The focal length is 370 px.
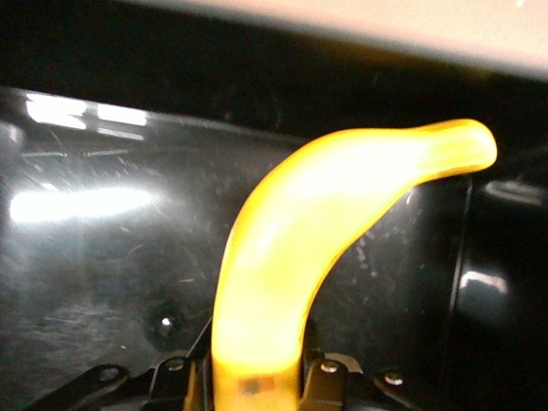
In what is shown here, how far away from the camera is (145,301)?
0.190 meters

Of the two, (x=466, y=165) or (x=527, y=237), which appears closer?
(x=466, y=165)

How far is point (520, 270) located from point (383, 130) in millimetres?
99

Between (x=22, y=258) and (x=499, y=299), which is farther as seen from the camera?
(x=22, y=258)

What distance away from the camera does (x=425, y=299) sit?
0.194 meters

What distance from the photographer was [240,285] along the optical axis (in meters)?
0.115

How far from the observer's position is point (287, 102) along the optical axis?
0.156 m

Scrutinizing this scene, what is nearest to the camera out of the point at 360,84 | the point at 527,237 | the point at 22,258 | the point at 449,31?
the point at 449,31

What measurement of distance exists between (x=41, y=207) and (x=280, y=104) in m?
0.133

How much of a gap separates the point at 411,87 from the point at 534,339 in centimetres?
11.6

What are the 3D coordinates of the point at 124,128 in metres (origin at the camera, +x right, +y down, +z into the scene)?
(-0.077, -0.040, 0.193)

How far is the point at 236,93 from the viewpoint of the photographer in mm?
156

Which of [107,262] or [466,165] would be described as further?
[107,262]

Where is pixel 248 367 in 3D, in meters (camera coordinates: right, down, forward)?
(-0.008, 0.052, 0.116)

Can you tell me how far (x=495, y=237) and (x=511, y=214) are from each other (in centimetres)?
1.5

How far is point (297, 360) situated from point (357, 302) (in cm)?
8.3

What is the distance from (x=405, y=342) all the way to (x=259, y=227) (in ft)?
0.419

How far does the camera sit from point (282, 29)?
10.8 centimetres

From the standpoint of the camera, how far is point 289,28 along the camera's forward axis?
107 mm

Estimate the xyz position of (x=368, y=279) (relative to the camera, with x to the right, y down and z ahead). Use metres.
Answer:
(0.051, 0.040, 0.194)

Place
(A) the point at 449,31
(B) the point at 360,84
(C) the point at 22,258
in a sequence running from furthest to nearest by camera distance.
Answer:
(C) the point at 22,258
(B) the point at 360,84
(A) the point at 449,31

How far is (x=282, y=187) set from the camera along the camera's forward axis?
0.116 metres

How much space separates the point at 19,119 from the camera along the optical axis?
0.631ft
